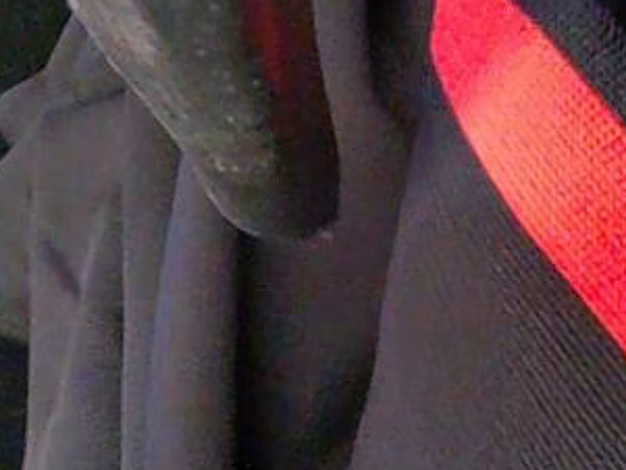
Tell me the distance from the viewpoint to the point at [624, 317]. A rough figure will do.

7 cm

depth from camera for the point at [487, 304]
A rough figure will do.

8 cm

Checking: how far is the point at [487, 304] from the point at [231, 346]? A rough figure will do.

5 cm

